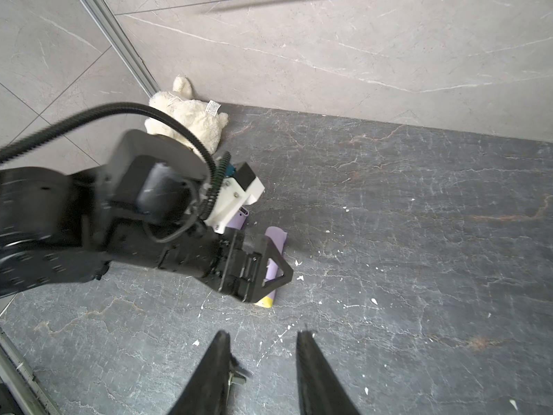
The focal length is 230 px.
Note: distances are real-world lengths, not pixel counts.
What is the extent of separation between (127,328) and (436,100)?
26.47 inches

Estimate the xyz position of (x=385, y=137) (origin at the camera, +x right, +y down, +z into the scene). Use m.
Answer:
(0.217, -0.130, 0.476)

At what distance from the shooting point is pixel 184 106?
50.0 cm

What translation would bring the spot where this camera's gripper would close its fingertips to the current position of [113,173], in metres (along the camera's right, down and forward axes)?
(-0.103, -0.072, 0.052)

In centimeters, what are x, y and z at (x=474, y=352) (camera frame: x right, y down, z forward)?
(24.1, 16.5, 29.6)

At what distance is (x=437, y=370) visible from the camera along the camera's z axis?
29.5 cm

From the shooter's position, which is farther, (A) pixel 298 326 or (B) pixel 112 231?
(A) pixel 298 326

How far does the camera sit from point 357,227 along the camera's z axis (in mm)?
402

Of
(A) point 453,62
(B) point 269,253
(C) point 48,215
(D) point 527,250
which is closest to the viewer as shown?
(C) point 48,215

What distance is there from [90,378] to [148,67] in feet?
2.453

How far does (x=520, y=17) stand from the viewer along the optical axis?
0.308m

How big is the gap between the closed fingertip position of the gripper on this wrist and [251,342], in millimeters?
297

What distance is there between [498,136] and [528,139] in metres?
0.039

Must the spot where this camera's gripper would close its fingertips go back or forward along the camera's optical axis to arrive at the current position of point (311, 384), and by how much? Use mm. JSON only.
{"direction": "back", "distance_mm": 28}

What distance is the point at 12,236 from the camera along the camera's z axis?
12.4 centimetres

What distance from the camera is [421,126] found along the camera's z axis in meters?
0.470

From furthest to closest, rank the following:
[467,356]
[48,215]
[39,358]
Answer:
[39,358] → [467,356] → [48,215]

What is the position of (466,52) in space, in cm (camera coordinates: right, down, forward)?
(27.8, -21.2, 35.6)

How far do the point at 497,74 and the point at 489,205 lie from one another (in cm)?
18.0

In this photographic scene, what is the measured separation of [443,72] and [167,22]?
58.9 cm

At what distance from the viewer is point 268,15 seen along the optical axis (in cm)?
43.2

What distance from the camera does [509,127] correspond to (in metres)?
0.409

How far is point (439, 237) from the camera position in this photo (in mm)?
367

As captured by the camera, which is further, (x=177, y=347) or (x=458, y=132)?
(x=458, y=132)

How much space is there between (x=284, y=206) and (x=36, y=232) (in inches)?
14.19

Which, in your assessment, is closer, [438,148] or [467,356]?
[467,356]

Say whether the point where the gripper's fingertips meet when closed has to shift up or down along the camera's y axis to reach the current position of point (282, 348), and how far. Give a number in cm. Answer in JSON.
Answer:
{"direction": "down", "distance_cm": 14.1}
